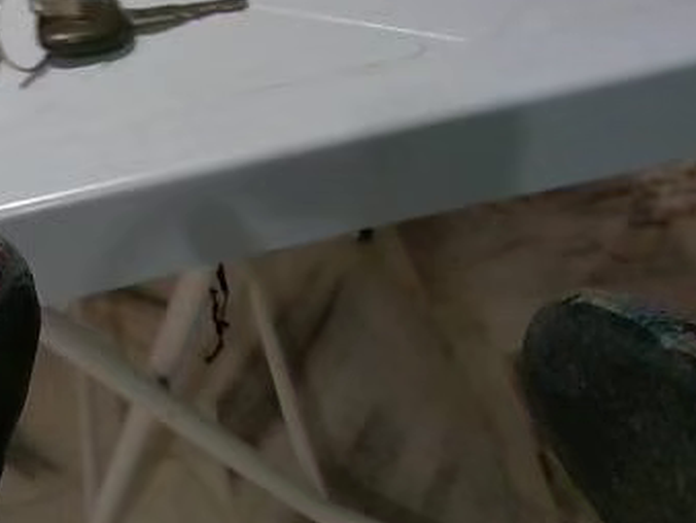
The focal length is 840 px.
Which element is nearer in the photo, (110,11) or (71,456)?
(110,11)

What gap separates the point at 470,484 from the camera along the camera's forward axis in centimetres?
95.0

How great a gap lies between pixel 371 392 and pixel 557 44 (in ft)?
2.557

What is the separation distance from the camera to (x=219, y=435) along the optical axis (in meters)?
0.682

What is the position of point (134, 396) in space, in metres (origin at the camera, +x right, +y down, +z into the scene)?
(-0.154, 0.098, 0.586)

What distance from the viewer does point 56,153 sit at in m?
0.255

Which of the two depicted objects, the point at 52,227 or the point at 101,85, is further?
the point at 101,85

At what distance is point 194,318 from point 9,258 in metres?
0.518

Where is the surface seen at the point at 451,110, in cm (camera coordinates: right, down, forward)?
(3.1, -4.6, 25.9)

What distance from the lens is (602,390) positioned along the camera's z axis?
92 millimetres

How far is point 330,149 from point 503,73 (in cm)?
6.2

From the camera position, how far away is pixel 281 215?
0.866 feet

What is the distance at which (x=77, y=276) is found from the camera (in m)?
0.257

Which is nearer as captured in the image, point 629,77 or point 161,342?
point 629,77

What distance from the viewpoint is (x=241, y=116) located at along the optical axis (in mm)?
263

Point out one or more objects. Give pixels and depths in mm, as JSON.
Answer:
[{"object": "black-headed key", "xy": [87, 23], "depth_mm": 288}]

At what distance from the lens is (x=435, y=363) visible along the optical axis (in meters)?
1.050

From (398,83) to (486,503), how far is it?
29.68 inches
